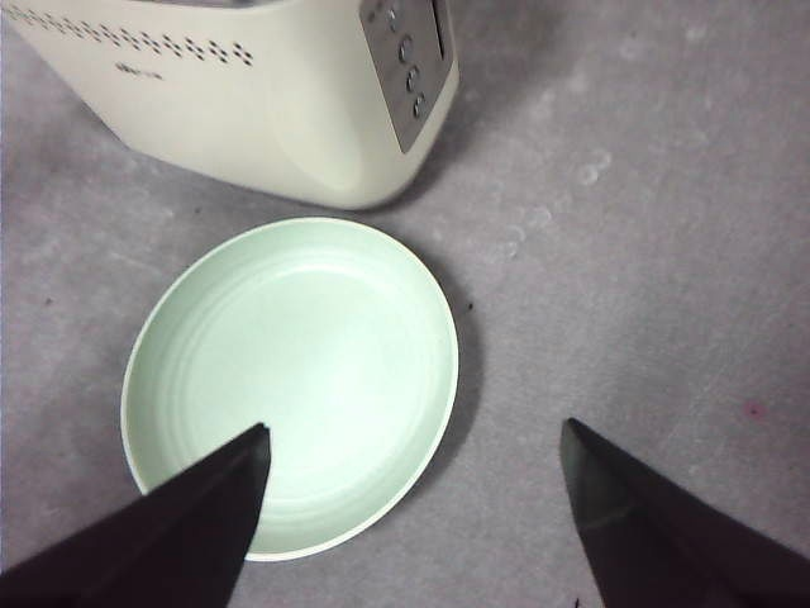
Tell me the x, y, z offset in centimetres from the gripper's fingertips to the toaster, along camera axes x right, y up, z backward.
(-8.3, 13.1, -16.9)
